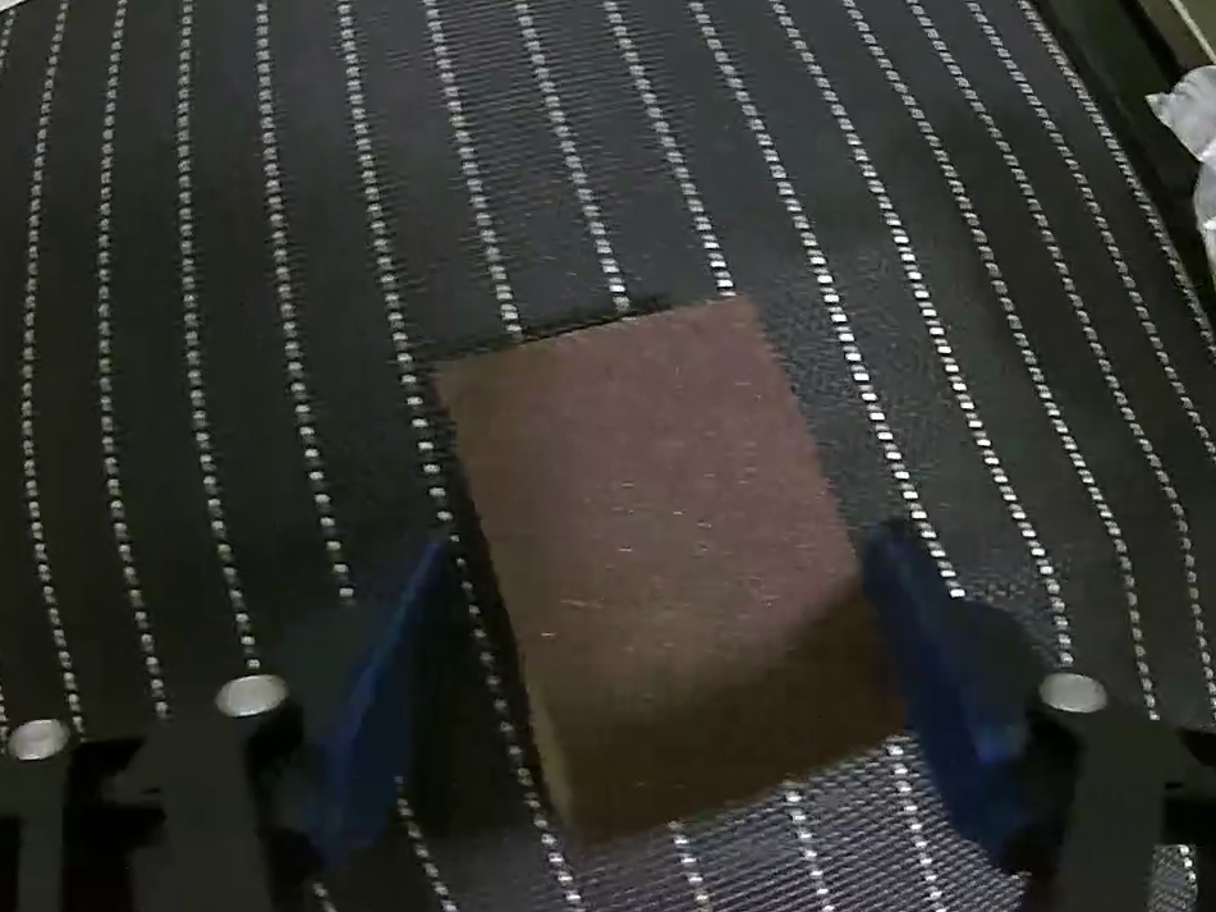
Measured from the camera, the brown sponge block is 10 centimeters away.
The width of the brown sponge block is 5 centimeters.
